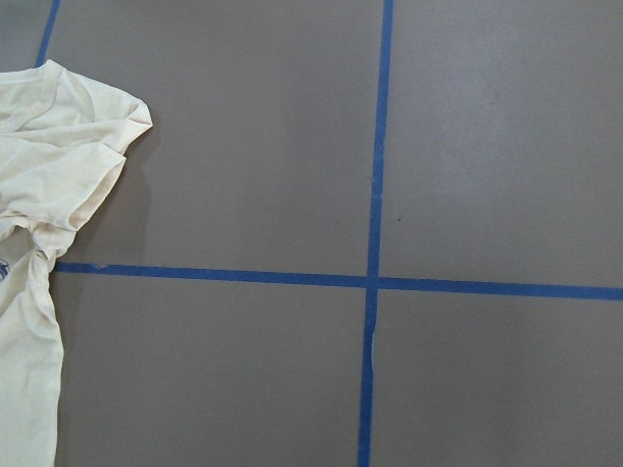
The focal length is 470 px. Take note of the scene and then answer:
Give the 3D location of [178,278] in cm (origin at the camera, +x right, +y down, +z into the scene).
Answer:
(-12.3, 4.2, 43.9)

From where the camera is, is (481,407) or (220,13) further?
(220,13)

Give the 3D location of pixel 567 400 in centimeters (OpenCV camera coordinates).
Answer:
(19.0, 12.4, 35.0)

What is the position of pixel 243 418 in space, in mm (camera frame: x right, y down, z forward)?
(-56, 153, 393)

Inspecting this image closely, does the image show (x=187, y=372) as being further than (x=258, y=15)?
No

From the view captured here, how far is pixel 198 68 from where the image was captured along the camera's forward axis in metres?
0.50

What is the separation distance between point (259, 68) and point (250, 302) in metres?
0.24

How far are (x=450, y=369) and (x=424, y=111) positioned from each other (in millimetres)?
229

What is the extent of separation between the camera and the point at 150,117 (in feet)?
1.62

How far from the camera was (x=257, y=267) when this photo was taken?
42.6cm

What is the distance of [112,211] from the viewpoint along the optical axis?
47.3 centimetres

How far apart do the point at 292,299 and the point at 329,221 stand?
0.254ft

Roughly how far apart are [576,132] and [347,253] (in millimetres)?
222

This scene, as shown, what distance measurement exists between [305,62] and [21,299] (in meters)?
0.36

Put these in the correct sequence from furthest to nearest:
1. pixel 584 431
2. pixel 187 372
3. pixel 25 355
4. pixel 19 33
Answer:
1. pixel 19 33
2. pixel 25 355
3. pixel 187 372
4. pixel 584 431

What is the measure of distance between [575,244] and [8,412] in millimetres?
512

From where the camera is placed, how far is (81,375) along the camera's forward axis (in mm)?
432

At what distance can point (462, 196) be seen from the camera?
407 mm

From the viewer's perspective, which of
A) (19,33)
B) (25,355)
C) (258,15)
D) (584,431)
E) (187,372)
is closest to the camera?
(584,431)

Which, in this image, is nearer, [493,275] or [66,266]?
[493,275]

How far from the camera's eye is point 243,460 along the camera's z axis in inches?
15.12

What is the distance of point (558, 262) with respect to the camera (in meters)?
0.38

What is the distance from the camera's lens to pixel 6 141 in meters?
0.52
